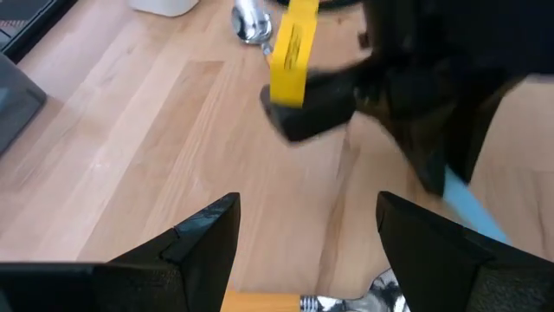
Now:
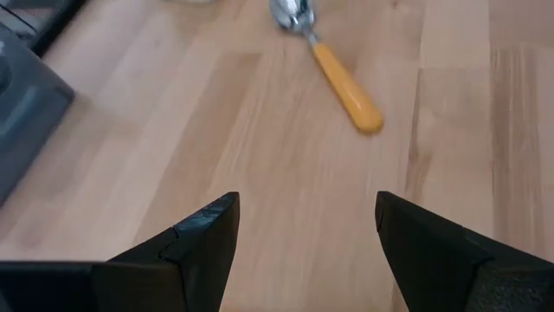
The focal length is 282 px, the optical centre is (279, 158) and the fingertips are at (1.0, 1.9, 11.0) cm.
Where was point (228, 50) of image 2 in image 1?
[193, 58]
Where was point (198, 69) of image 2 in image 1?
[165, 75]
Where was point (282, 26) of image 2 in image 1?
[242, 38]
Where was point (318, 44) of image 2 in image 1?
[271, 54]
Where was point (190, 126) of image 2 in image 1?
[155, 125]
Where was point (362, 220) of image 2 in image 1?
[298, 207]
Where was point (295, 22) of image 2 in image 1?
[253, 36]
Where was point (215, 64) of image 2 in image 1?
[182, 70]
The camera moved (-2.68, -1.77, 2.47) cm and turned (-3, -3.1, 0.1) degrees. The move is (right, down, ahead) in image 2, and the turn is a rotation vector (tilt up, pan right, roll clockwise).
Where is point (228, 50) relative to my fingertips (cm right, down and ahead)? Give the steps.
In image 1: (193, 58)
Lens distortion: small
Without the rotation = (193, 58) rotated by (3, 3.1, -0.1) degrees = (208, 43)
Parallax in x = 208 - 228 = -20 px
Pixels from centre = 208 - 279 = -71 px
Depth = (focal length × move right - pixels from centre × move ahead) / parallax = (282 × (-2.68) - (-71) × 2.47) / (-20) = (-755.76 - (-175.37)) / (-20) = -580.39 / (-20) = 29.0 cm
Right of the camera = (x - centre x) × depth / focal length = (228 - 279) × 29.0 / 282 = -5.2 cm
Down from the camera = (y - centre y) × depth / focal length = (50 - 158) × 29.0 / 282 = -11.1 cm
From the fingertips = (right, down, depth) - fingertips = (-5.2, -11.1, 29.0) - (1.0, 1.9, 11.0) = (-6.2, -13.0, 18.0) cm
Between the fingers? no
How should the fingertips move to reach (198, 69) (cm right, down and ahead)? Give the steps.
In image 1: (165, 75)
Lens distortion: small
Without the rotation = (165, 75) rotated by (3, 3.1, -0.1) degrees = (180, 61)
Parallax in x = 180 - 198 = -18 px
Pixels from centre = 180 - 279 = -99 px
Depth = (focal length × move right - pixels from centre × move ahead) / parallax = (282 × (-2.68) - (-99) × 2.47) / (-18) = (-755.76 - (-244.53)) / (-18) = -511.23 / (-18) = 28.4 cm
Right of the camera = (x - centre x) × depth / focal length = (198 - 279) × 28.4 / 282 = -8.2 cm
Down from the camera = (y - centre y) × depth / focal length = (69 - 158) × 28.4 / 282 = -9.0 cm
From the fingertips = (right, down, depth) - fingertips = (-8.2, -9.0, 28.4) - (1.0, 1.9, 11.0) = (-9.2, -10.9, 17.4) cm
Between the fingers? no
